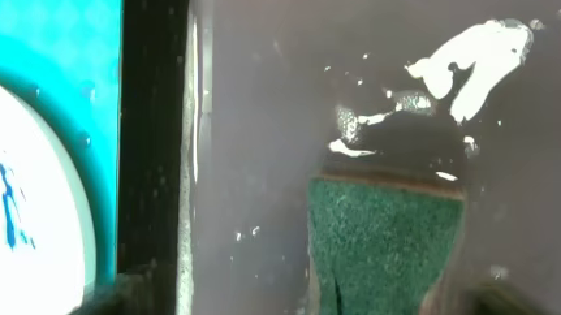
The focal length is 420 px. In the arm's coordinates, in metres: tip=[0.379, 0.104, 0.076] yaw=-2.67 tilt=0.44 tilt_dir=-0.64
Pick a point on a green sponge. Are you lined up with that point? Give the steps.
Green sponge: pixel (385, 221)
Where the gripper would land: (332, 235)
Gap right in the image ≈ 0.019 m
Gap up in the image ≈ 0.006 m
Image right, in the arm's axes = (cos(yaw), sin(yaw)) = (cos(-2.67), sin(-2.67)) = (-0.891, -0.454)
Image up, in the arm's axes = (-sin(yaw), cos(yaw)) = (0.454, -0.891)
Move = gap right * image right + gap up * image up = 0.019 * (-0.891, -0.454) + 0.006 * (0.454, -0.891) = (-0.014, -0.014) m
Goal = tip + move = (0.379, 0.104) + (-0.014, -0.014) = (0.365, 0.090) m
Length of the move = sqrt((-0.014)^2 + (-0.014)^2) = 0.01980 m
Lined up (within 0.02 m)? 0.01980 < 0.02, so yes
